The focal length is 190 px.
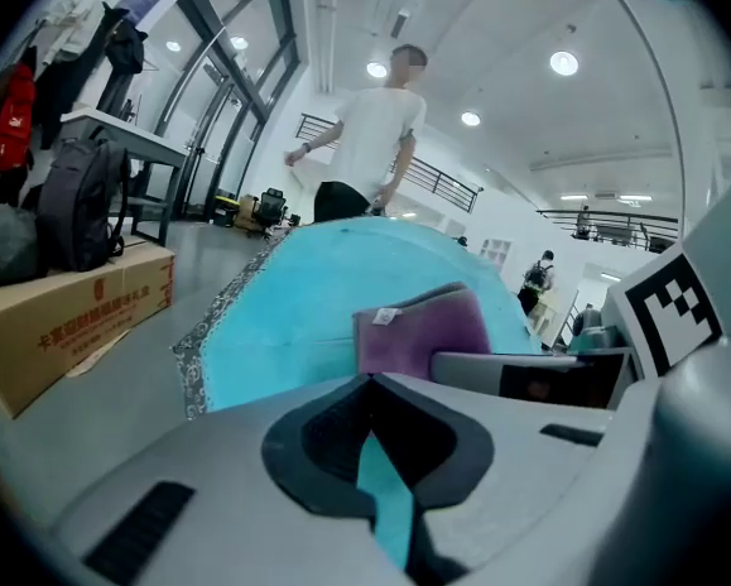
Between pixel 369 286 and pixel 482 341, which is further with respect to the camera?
pixel 369 286

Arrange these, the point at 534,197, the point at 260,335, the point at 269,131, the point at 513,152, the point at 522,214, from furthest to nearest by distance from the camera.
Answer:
the point at 534,197 > the point at 513,152 > the point at 522,214 > the point at 269,131 > the point at 260,335

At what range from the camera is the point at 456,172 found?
17.167 feet

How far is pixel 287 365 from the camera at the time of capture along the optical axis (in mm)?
185

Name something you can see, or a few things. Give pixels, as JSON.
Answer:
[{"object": "white shirt", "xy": [376, 130]}]

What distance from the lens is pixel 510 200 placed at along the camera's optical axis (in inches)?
160.65

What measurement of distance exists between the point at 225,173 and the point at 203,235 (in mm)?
1779

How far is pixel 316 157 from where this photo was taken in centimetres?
441.5

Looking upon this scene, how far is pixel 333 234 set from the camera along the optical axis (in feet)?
1.127

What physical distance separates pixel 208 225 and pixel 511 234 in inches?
255.25

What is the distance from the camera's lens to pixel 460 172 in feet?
17.289

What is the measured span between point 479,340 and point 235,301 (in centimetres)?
30.7

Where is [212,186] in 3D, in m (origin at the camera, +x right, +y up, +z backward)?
(-2.751, 1.864, -2.556)

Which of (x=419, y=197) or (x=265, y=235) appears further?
(x=419, y=197)

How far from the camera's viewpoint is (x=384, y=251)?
0.288 meters

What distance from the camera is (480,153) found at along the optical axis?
485.0 cm

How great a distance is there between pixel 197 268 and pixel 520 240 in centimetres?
562.8

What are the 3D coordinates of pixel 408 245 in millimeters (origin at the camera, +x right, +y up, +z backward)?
(69, 76, -295)
